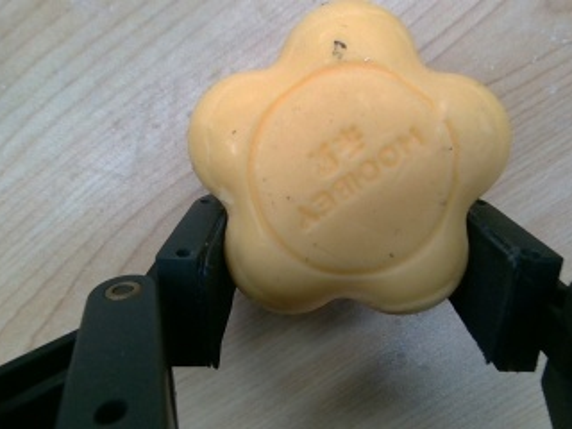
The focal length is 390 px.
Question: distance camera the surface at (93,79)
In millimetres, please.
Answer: approximately 106 mm

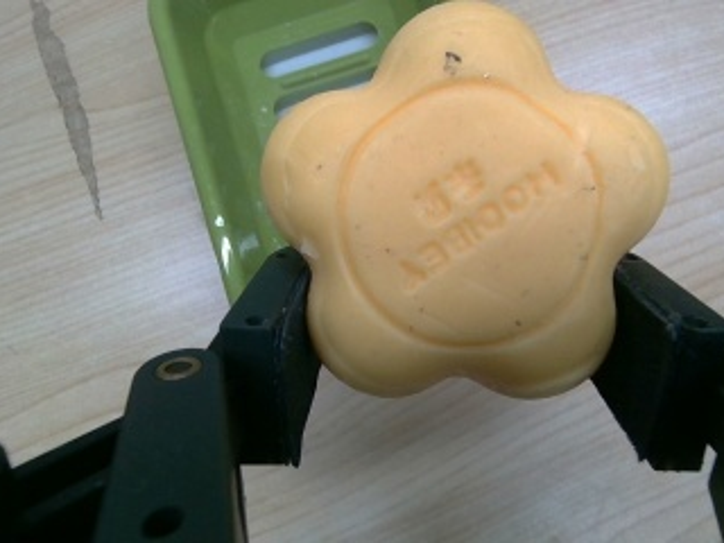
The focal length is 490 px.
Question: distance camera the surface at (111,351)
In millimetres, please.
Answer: approximately 182 mm

